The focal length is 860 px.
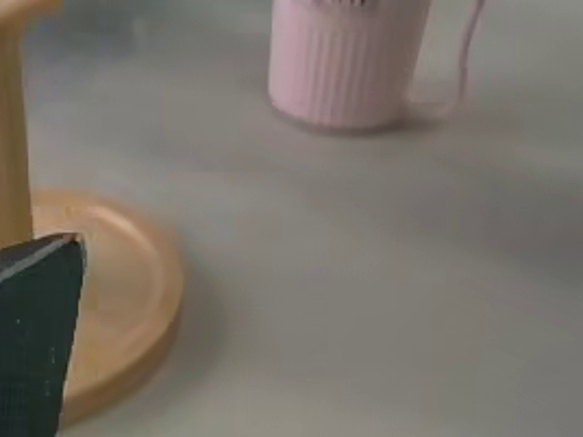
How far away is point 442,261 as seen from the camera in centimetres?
33.4

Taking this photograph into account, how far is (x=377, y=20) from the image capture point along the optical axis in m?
0.385

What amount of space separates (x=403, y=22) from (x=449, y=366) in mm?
178

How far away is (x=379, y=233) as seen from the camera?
0.347 metres

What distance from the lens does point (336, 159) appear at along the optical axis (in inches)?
15.66

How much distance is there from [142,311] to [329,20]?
0.578 feet

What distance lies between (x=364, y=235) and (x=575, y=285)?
0.084m

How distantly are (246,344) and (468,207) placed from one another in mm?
137

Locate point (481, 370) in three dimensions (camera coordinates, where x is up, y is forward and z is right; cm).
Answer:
(-5.0, 28.1, 6.3)

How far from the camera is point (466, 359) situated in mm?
285

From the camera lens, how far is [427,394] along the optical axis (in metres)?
0.269

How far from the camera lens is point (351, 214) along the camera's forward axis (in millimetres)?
359

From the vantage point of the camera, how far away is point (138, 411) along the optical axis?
251 mm

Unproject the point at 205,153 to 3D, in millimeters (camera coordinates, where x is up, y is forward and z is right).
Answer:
(30, 391, -38)

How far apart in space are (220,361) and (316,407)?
0.113 feet

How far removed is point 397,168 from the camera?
0.397 m

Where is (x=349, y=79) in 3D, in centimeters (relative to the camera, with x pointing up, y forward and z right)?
(6.6, 40.2, 2.8)
